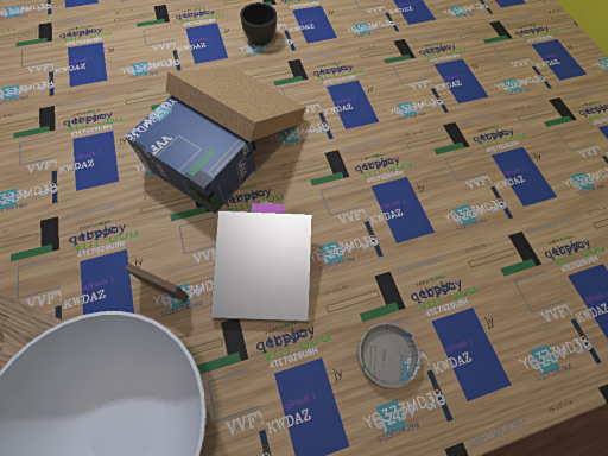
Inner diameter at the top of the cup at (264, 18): 48 millimetres
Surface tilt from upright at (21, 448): 29°
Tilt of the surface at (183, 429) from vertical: 46°
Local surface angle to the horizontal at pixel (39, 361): 72°
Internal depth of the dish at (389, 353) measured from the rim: 10 millimetres
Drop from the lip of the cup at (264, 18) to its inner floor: 36 millimetres
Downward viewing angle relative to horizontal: 66°
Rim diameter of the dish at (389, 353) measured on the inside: 60 millimetres
